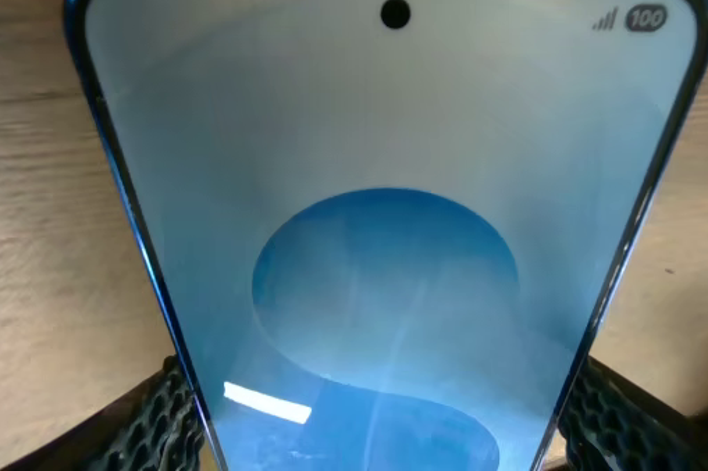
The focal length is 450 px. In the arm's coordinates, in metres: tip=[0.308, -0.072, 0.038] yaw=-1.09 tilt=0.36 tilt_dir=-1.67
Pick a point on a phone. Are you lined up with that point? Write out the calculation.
Phone: pixel (388, 132)
Spot straight below the gripper: (383, 381)
Offset right in the picture ~ 0.001 m
Offset up in the picture ~ 0.057 m
Picture right, in the arm's axes = (cos(yaw), sin(yaw)) = (cos(-1.09), sin(-1.09)) = (0.462, -0.887)
Picture up, in the arm's axes = (-sin(yaw), cos(yaw)) = (0.887, 0.462)
Move = offset right * picture right + offset up * picture up = 0.001 * (0.462, -0.887) + 0.057 * (0.887, 0.462) = (0.051, 0.025) m
Goal = tip + move = (0.308, -0.072) + (0.051, 0.025) = (0.359, -0.047) m
Length of the move = sqrt(0.051**2 + 0.025**2) = 0.057 m
Lined up (within 0.02 m)? 0.057 >= 0.02, so no
